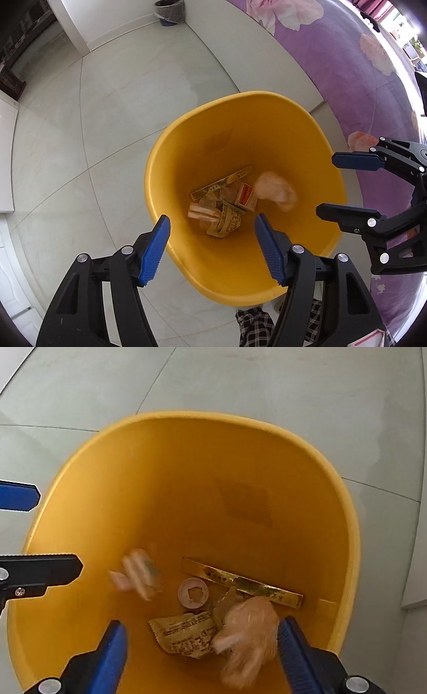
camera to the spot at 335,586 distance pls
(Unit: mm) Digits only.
152
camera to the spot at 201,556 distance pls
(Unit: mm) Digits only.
383
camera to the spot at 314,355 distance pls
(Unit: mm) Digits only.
664
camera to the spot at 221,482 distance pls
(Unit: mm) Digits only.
261
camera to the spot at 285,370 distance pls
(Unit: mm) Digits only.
665
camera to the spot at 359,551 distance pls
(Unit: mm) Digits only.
138
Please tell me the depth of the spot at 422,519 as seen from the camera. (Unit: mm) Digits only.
447
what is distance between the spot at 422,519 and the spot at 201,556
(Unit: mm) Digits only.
376
